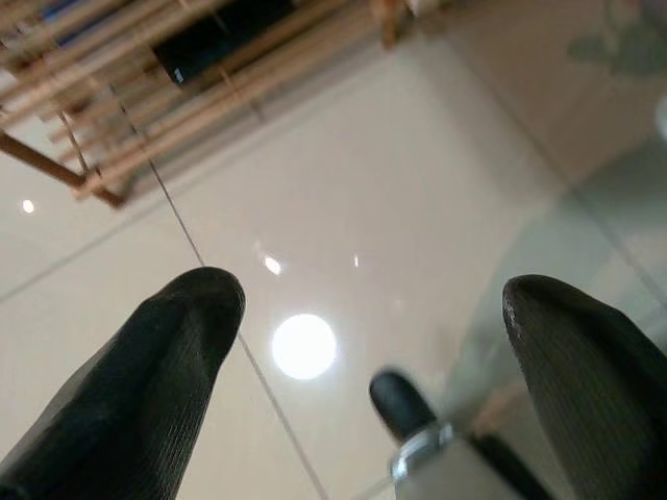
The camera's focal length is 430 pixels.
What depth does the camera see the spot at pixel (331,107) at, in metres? 0.776
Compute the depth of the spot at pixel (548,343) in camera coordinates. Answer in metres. 0.081
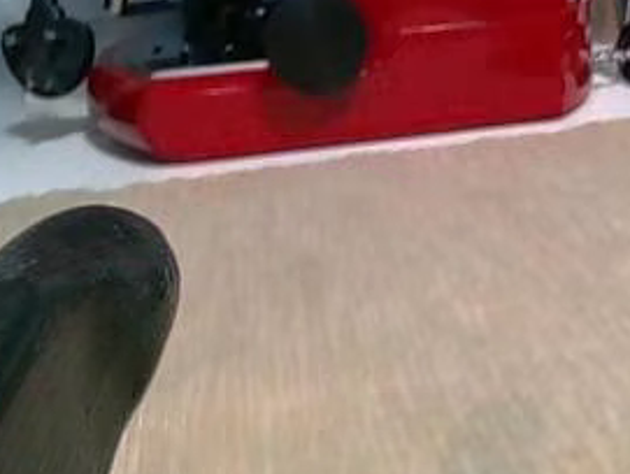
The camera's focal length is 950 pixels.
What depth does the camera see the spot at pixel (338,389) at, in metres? 0.248
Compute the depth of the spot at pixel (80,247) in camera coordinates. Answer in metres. 0.086
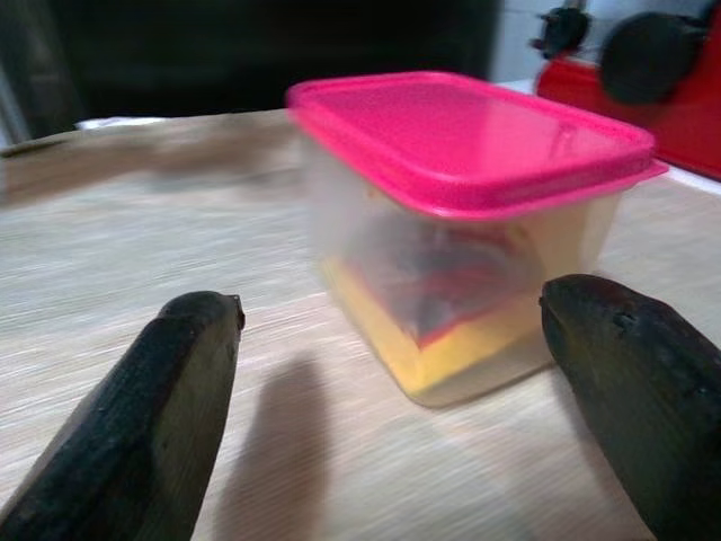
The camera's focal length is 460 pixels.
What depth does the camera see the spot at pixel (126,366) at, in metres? 0.065
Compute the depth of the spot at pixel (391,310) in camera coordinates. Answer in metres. 0.136
